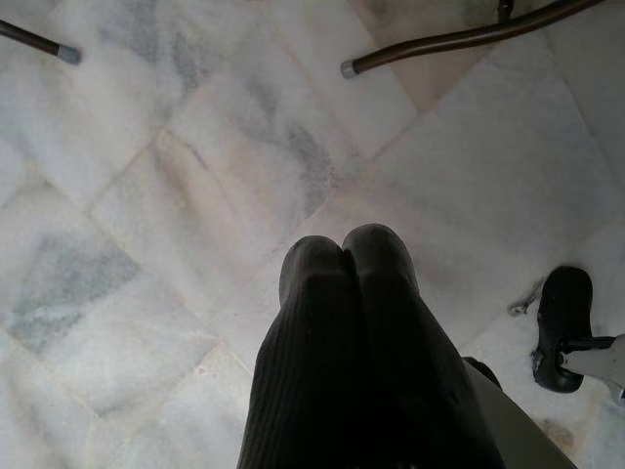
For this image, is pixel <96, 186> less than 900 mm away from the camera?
Yes
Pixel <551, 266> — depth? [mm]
~628 mm
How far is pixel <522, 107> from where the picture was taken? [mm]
~628 mm
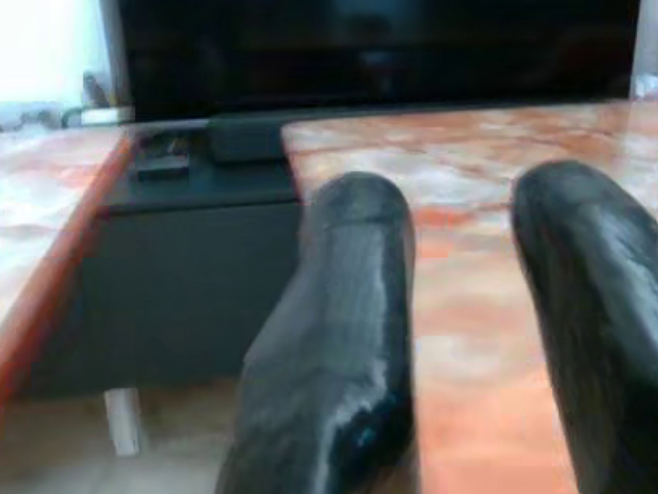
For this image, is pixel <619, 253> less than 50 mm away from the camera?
No
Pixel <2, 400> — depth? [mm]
~345 mm
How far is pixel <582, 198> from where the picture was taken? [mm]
~80 mm
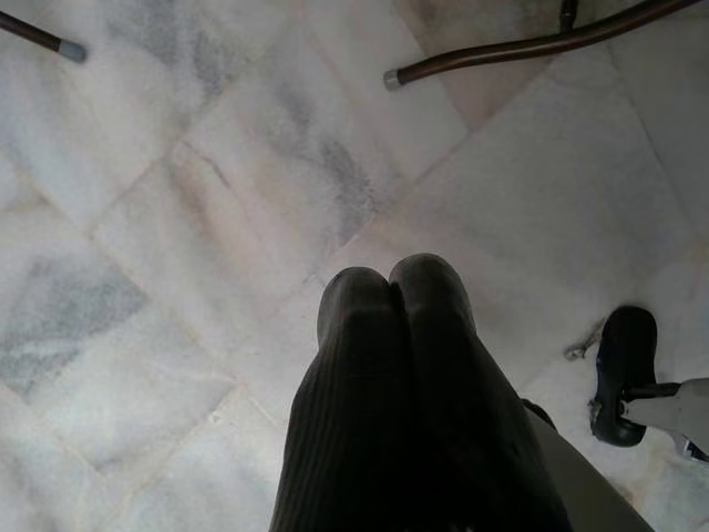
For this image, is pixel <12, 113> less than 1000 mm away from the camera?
Yes
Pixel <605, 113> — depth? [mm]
~641 mm
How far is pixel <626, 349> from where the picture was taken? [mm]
~609 mm
